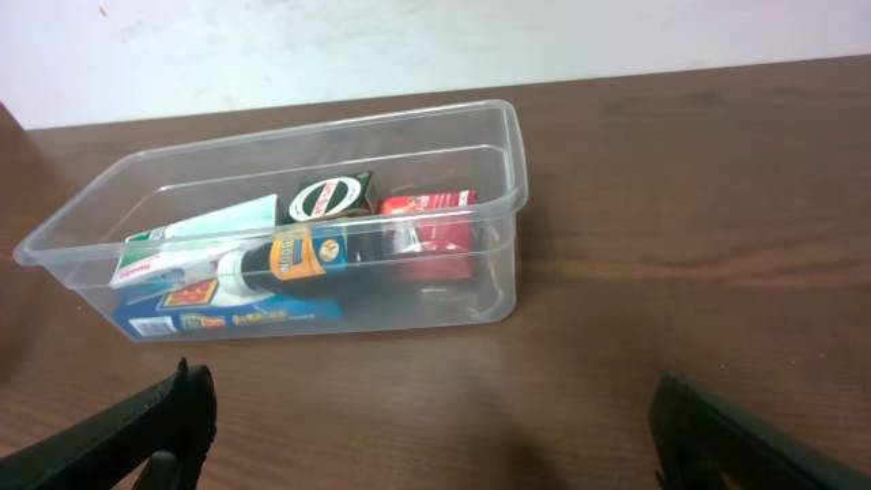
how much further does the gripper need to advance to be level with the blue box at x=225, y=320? 0.176 metres.
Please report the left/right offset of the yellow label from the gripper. Left by 0.074 metres.
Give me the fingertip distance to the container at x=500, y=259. 0.150 metres.
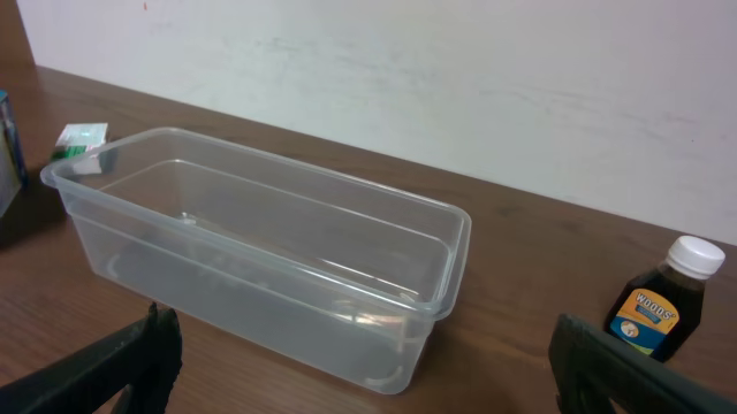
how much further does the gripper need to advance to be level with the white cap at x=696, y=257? 0.157 metres.
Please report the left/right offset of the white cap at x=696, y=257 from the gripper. Right by 0.238 metres.
